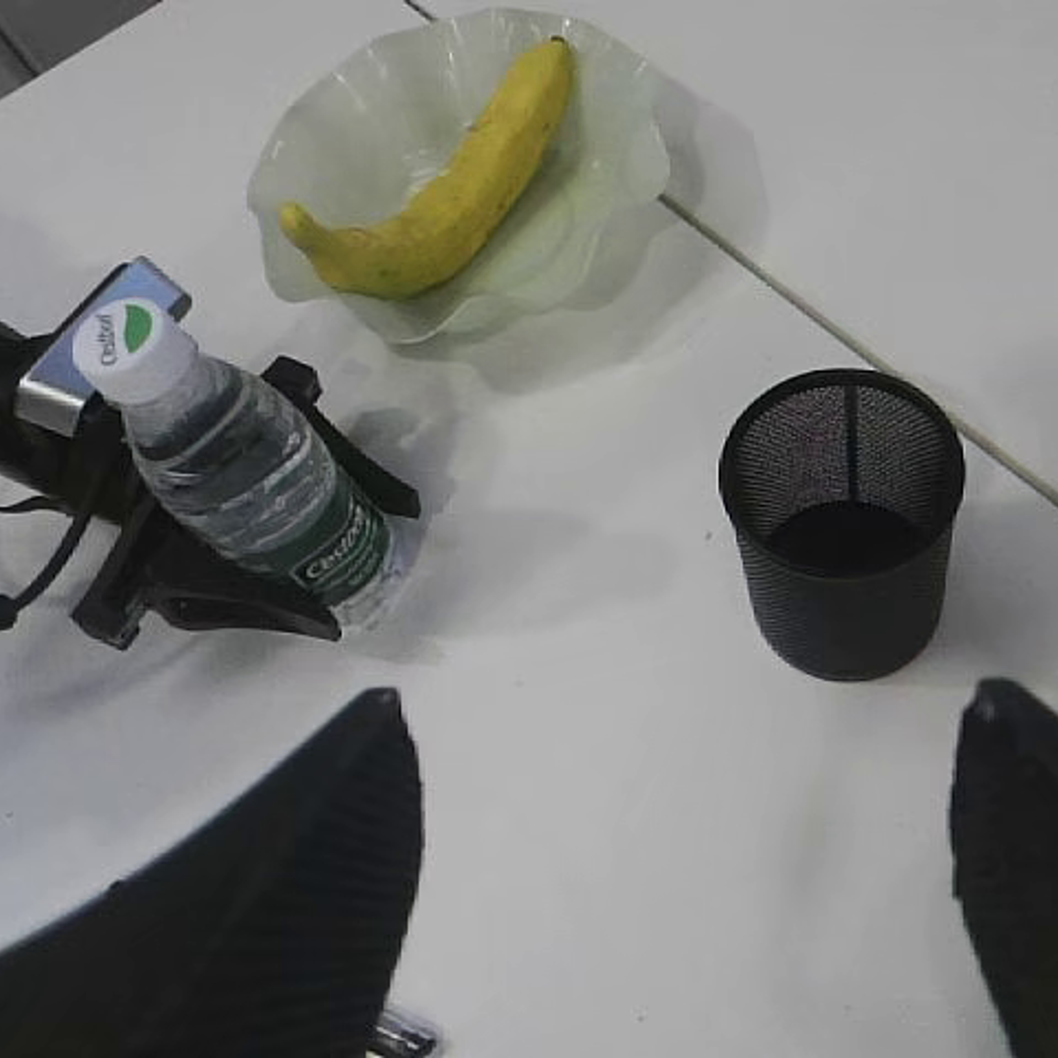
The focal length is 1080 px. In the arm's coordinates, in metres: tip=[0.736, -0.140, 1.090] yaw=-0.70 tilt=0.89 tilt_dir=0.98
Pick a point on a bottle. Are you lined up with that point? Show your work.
Bottle: pixel (225, 450)
Going straight down, the gripper lands at: (780, 928)
Error right in the picture ≈ -0.187 m
Error up in the picture ≈ 0.157 m
Picture right, in the arm's axes = (cos(yaw), sin(yaw)) = (cos(-0.70), sin(-0.70)) = (0.765, -0.644)
Picture up, in the arm's axes = (-sin(yaw), cos(yaw)) = (0.644, 0.765)
Move = error right × picture right + error up × picture up = -0.187 × (0.765, -0.644) + 0.157 × (0.644, 0.765) = (-0.042, 0.241) m
Target = tip + move = (0.736, -0.140) + (-0.042, 0.241) = (0.694, 0.101) m
Length of the move = √((-0.042)² + 0.241²) = 0.245 m
Lined up (within 0.02 m)? 0.245 ≥ 0.02, so no
